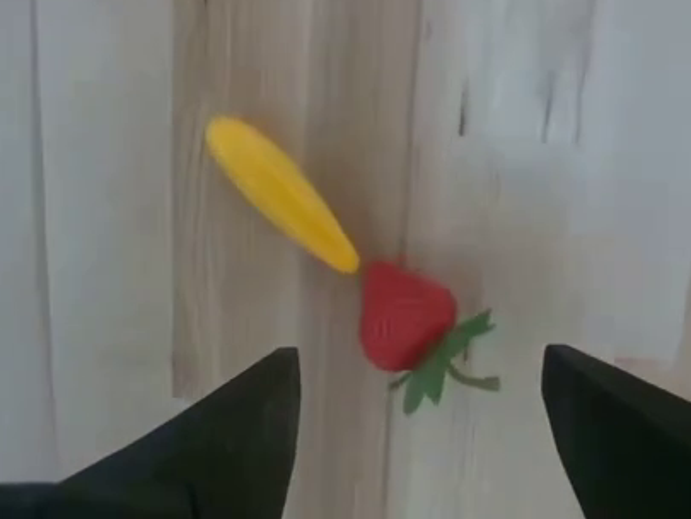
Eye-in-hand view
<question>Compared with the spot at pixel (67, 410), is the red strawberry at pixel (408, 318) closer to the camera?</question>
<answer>yes</answer>
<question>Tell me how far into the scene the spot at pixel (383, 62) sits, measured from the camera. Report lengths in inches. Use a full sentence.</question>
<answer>The distance from the camera to the spot at pixel (383, 62) is 6.8 inches.</answer>
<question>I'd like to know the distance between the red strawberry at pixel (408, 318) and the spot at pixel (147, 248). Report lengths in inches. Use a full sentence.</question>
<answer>The distance separating the red strawberry at pixel (408, 318) and the spot at pixel (147, 248) is roughly 3.6 inches.</answer>
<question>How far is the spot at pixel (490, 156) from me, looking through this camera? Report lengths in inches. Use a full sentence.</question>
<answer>By my estimate, the spot at pixel (490, 156) is 6.9 inches from the camera.</answer>
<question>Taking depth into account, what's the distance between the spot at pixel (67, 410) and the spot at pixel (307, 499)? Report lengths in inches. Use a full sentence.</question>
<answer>A string stretched from the spot at pixel (67, 410) to the spot at pixel (307, 499) would measure 3.6 inches.</answer>
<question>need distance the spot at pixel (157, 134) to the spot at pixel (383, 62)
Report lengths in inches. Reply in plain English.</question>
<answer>Straight-line distance, the spot at pixel (157, 134) to the spot at pixel (383, 62): 3.0 inches.</answer>
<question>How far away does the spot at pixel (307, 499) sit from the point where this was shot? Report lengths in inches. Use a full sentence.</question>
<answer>The camera is separated from the spot at pixel (307, 499) by 7.9 inches.</answer>
